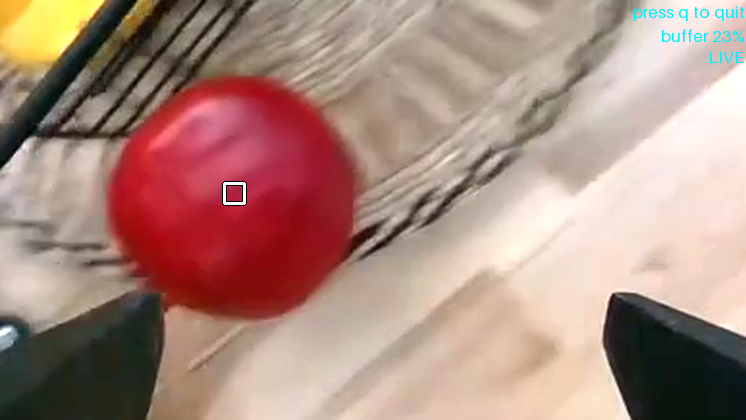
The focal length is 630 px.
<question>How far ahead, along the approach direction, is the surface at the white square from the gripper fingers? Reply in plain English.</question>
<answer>Estimated 7.7 centimetres.</answer>
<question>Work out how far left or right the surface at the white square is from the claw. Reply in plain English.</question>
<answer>About 4.2 centimetres left.</answer>
